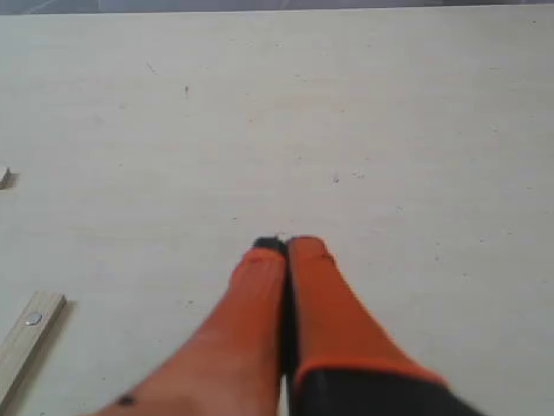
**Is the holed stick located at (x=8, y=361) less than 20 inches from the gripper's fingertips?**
yes

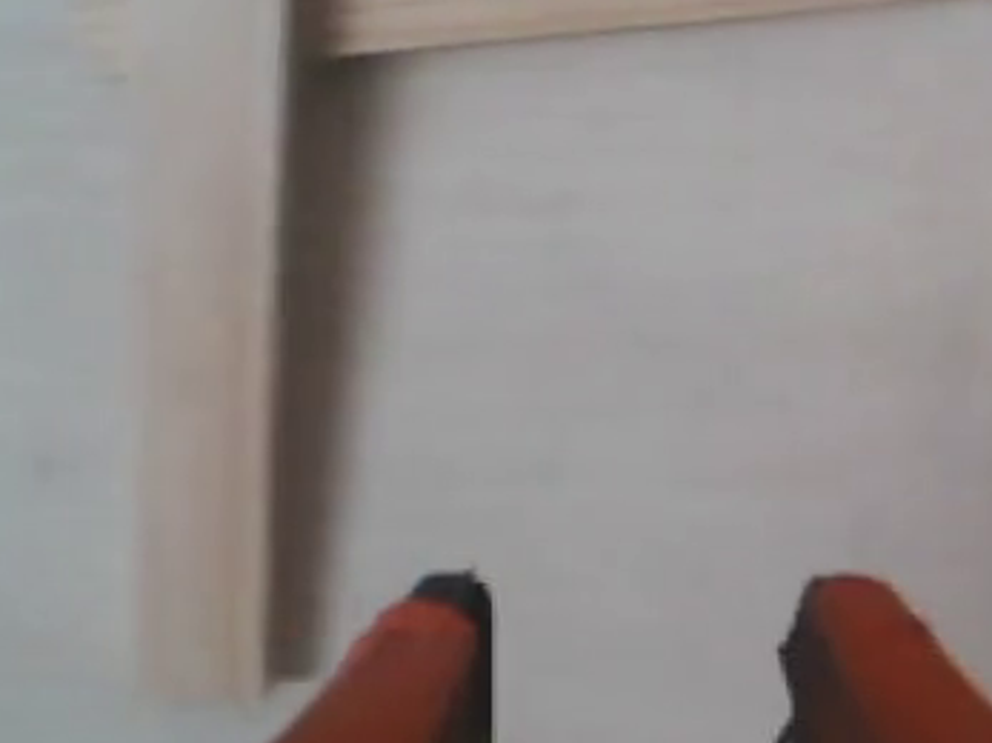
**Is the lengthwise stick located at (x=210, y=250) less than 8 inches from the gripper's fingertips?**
yes

